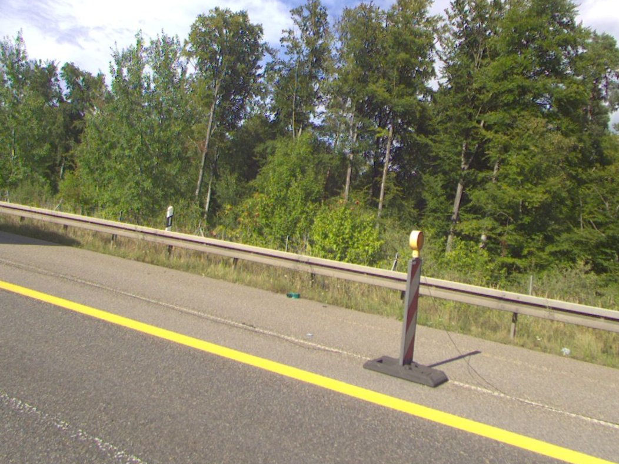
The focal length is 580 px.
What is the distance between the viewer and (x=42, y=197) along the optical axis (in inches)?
1171

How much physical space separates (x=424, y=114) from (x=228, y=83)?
25.0 meters

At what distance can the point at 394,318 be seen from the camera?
988 cm

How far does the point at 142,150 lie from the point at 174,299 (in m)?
21.1

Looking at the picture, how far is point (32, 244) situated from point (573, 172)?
4308cm

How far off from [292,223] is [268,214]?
1.25 m

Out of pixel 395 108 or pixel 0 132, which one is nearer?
pixel 0 132

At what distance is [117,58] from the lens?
29816 millimetres

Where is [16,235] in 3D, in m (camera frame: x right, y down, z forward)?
(-7.74, 0.09, 15.38)

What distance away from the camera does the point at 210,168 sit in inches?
3040

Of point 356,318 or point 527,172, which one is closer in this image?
point 356,318

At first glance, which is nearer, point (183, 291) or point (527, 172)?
point (183, 291)

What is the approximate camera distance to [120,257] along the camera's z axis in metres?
13.6

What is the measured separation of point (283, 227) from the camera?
73.5 feet

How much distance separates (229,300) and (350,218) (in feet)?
42.4

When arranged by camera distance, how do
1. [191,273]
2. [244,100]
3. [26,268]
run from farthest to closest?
[244,100] → [191,273] → [26,268]

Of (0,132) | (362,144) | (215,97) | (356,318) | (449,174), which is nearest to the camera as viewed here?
(356,318)

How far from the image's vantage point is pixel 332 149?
6649 centimetres

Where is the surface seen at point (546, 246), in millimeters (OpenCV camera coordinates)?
(15375, 885, 37515)

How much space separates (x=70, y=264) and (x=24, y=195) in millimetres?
20983

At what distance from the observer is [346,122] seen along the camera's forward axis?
63.9 meters

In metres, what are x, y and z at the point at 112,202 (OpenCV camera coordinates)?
(-10.02, -1.48, 29.51)

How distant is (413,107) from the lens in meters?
56.0
